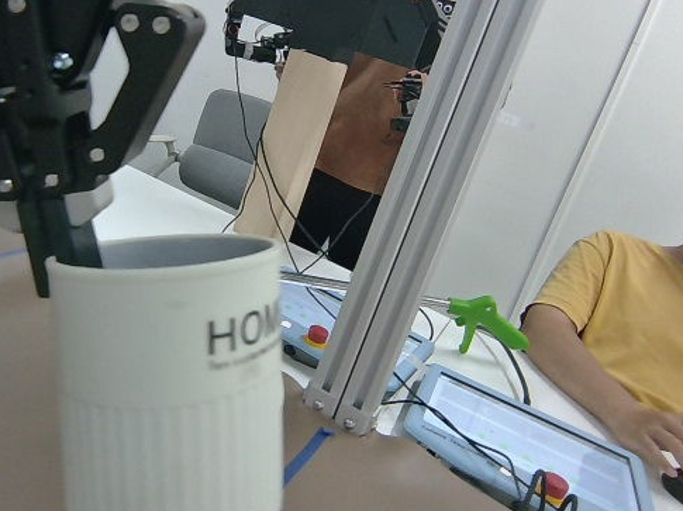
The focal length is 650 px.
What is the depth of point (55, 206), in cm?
22.2
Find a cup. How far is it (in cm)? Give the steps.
Position in the image: (171, 377)
Edges: (59, 378), (280, 373)
Size in the image = √((280 - 59)² + (378 - 373)²) = 221 px
Real size ≈ 6.6 cm
Depth = focal length · real size / size in the image = 650 · 6.6 / 221 = 19.4 cm
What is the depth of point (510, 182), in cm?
234.4
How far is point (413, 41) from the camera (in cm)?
116.8
